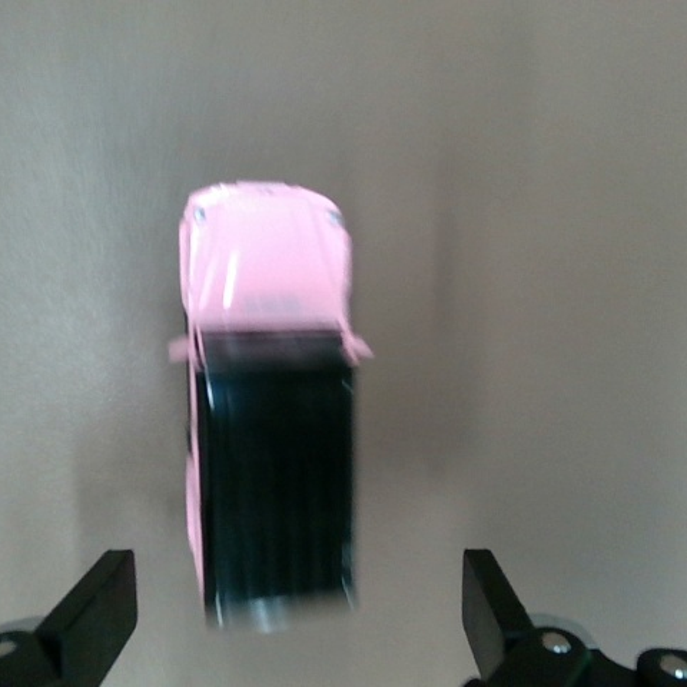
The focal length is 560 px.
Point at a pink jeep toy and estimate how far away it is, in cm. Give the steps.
Pixel: (271, 349)
Edge pixels: (252, 183), (295, 603)
Size in pixels = √((295 - 252)² + (603 - 183)²) = 422 px
True size ≈ 10.3 cm
Distance = focal length · true size / size in pixels = 560 · 10.3 / 422 = 13.7 cm
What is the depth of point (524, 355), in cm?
21.4
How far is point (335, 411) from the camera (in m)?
0.128
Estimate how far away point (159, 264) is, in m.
0.180
